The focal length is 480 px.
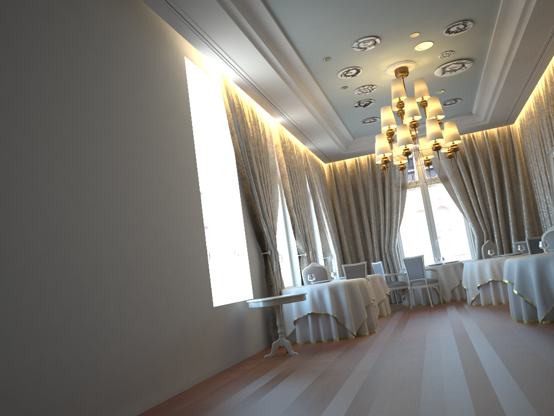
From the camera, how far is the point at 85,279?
150 inches

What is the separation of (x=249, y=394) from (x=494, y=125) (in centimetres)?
1032

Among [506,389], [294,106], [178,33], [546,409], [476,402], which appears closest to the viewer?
[546,409]

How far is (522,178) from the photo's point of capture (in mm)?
11960

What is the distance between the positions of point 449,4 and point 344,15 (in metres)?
1.46

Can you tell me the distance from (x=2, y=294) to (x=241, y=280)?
173 inches

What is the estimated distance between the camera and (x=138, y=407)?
4147 mm

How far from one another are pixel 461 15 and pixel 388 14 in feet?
3.77

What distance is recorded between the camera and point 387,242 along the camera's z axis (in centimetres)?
1274

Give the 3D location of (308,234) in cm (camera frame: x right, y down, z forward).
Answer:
(67, 57, 1021)

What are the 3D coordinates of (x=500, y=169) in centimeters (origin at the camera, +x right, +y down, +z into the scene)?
(576, -100, 1238)

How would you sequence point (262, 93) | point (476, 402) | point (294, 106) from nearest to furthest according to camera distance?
1. point (476, 402)
2. point (262, 93)
3. point (294, 106)

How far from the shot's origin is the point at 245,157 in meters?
7.50

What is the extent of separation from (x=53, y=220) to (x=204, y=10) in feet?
10.0

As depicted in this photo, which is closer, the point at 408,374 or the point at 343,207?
the point at 408,374

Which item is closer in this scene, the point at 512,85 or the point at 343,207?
the point at 512,85

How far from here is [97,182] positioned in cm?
417

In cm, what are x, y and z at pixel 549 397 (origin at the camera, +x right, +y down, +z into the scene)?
(172, 120, 303)

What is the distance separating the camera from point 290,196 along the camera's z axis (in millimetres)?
9618

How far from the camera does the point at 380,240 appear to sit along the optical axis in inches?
508

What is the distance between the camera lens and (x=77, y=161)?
13.0ft

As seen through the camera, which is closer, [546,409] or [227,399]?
[546,409]

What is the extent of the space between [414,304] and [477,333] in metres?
5.24
